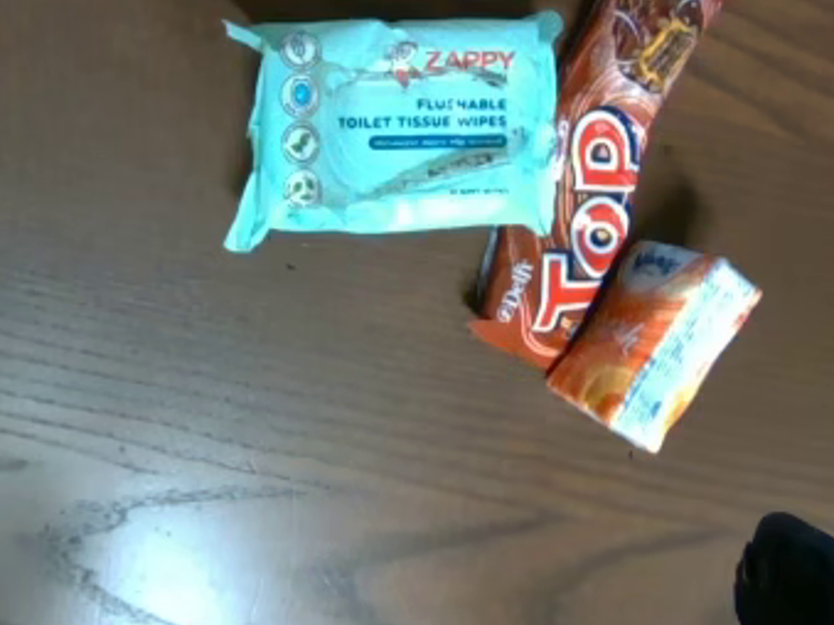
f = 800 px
Question: So how far away from us is the small orange packet at pixel 680,298 in this picture?
Answer: About 11.2 in

Question: tcp to the teal wipes pack along the approach axis, how far
Answer: About 7.9 in

Question: By how much, and which way, is the teal wipes pack off to the side of the gripper?
Answer: 0.6 in to the right

Question: Relative to my fingertips, how far to the side is the small orange packet at pixel 680,298?
Answer: 4.6 in to the right

